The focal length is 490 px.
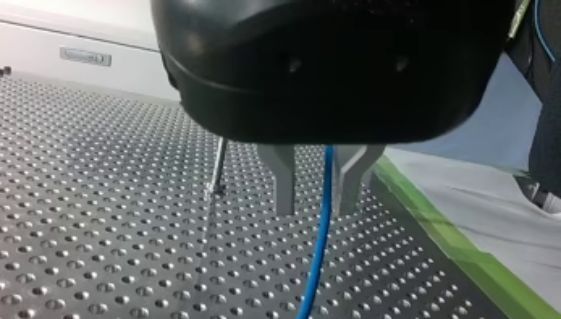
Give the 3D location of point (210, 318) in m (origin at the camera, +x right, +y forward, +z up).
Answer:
(-0.036, 0.251, -0.082)

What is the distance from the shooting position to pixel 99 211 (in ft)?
1.144

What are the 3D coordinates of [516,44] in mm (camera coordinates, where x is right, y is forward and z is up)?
(593, 1265, 288)

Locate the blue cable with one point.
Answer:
(316, 261)

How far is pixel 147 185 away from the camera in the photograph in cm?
41.4

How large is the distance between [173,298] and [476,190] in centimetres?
55.1

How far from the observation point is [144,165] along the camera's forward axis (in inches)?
18.04

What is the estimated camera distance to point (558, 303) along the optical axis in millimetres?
362

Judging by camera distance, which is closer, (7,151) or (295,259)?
(295,259)

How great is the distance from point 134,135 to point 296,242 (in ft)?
0.894

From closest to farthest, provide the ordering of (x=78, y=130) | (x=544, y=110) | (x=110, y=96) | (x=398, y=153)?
1. (x=78, y=130)
2. (x=110, y=96)
3. (x=398, y=153)
4. (x=544, y=110)

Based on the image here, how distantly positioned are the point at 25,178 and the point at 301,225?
8.50 inches

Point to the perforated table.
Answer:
(49, 245)

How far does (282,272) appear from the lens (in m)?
0.317

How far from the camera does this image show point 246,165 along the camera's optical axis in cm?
52.9

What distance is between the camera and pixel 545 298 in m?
0.366

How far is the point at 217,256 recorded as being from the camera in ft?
1.037

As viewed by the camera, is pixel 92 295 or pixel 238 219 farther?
pixel 238 219

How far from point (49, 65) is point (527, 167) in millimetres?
1087
